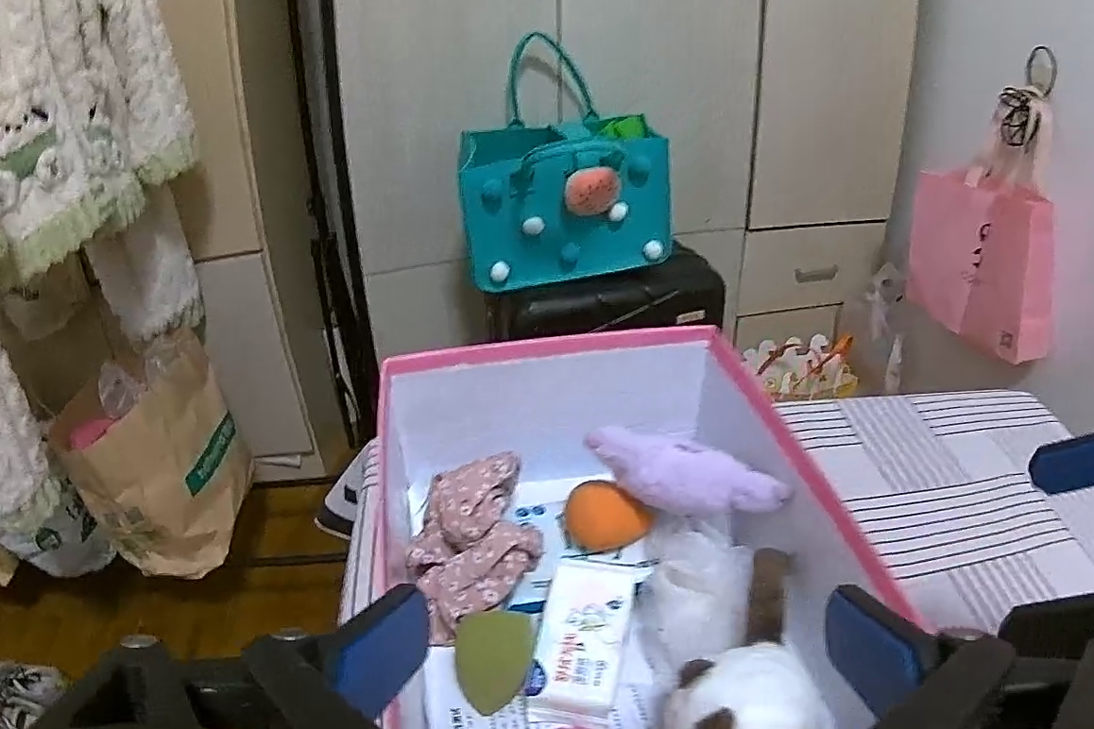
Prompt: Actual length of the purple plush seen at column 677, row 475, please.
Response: 9.8 centimetres

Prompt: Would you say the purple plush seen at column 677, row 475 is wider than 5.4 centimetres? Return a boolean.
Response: false

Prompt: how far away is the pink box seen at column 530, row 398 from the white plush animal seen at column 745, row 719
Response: 23.3 centimetres

